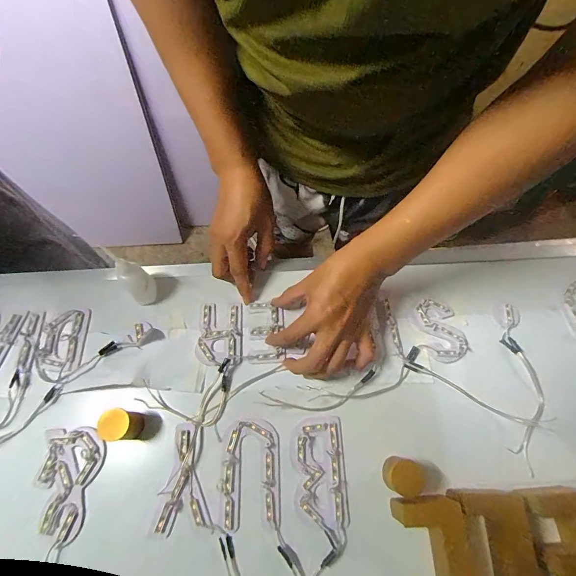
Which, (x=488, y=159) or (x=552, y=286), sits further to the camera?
(x=552, y=286)

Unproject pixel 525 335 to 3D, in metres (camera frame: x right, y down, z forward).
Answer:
(0.293, 0.059, 0.419)

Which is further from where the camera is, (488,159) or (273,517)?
(273,517)

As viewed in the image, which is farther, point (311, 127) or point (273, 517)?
point (311, 127)

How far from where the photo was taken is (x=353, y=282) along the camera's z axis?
362 mm

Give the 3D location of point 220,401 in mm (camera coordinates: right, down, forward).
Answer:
(-81, 135, 404)

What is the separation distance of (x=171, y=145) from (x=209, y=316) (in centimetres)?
94.9

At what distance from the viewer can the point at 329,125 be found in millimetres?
406

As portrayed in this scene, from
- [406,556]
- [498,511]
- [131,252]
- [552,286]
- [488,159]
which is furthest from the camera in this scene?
[131,252]

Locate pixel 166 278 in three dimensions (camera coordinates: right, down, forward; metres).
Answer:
(-0.171, -0.013, 0.477)

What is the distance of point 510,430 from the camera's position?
1.262 feet

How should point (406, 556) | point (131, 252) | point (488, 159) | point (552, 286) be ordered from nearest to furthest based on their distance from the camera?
point (488, 159) < point (406, 556) < point (552, 286) < point (131, 252)

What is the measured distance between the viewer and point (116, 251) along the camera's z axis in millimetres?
1293

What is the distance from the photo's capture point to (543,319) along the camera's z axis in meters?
0.427

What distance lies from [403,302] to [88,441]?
1.354 ft

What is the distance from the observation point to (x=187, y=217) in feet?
4.377

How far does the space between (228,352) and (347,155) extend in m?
0.289

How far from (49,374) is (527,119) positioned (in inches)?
21.84

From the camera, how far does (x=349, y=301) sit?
36.4 cm

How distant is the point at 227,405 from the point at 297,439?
91 millimetres

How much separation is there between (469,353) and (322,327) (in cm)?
20.0

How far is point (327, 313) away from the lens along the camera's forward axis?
36.0cm

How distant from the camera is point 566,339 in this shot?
419 millimetres
